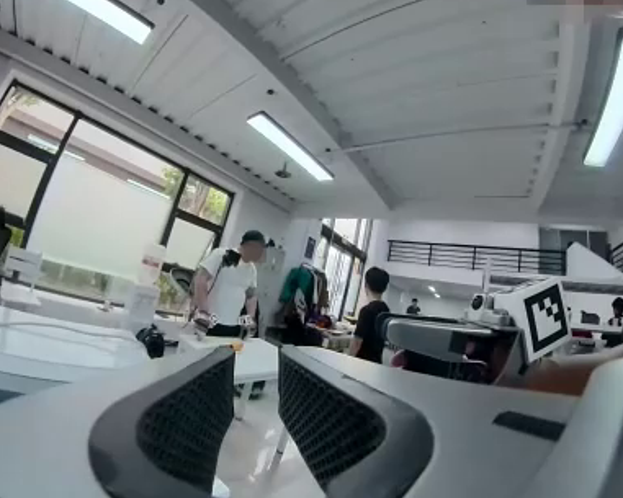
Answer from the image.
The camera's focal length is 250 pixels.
**what depth is point column 85, row 151 at**
It's 2.10 meters away.

**Depth estimate for point column 399, row 186, please.**
Depth: 3.42 meters.

**Need the farther of point column 329, row 98 and point column 272, row 10 from the camera.**
Point column 329, row 98 is further away.

**Checking: how far is point column 80, row 51 from my camera right now?**
1.32 meters, roughly.

**Compute the depth of point column 87, row 98 in camera coordinates.**
It's 1.81 meters away.

